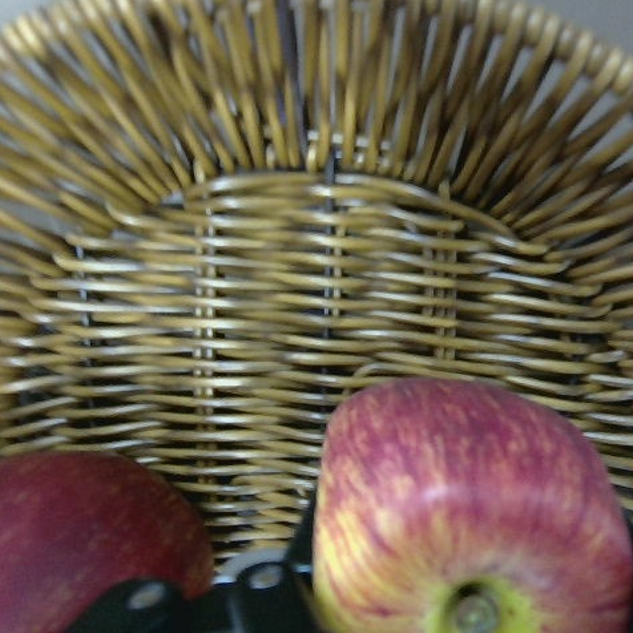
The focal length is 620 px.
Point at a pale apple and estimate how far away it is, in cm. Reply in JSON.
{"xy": [470, 513], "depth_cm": 10.2}
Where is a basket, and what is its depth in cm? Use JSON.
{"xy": [254, 208], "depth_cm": 15.2}
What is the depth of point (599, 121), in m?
0.120
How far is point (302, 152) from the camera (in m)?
0.146
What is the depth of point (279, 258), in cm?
15.6
